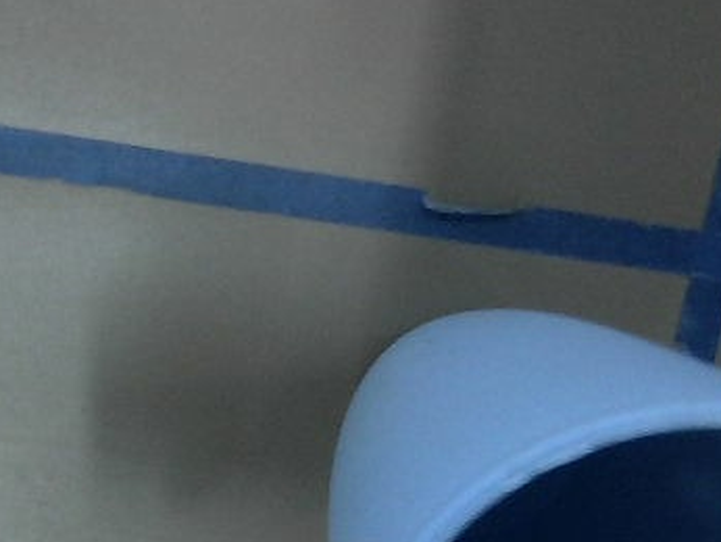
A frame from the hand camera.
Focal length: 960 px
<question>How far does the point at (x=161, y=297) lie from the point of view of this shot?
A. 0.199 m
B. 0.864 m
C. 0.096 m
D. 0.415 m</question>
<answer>A</answer>
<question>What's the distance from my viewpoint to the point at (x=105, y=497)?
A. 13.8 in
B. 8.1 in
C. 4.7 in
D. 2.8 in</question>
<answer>B</answer>
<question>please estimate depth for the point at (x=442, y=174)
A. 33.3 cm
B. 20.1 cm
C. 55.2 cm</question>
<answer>B</answer>
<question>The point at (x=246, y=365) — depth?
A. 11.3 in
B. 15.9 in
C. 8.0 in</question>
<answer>C</answer>
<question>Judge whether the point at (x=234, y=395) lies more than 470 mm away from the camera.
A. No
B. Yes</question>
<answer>A</answer>
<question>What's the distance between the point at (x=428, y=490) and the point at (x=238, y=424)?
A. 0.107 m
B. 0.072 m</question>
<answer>B</answer>
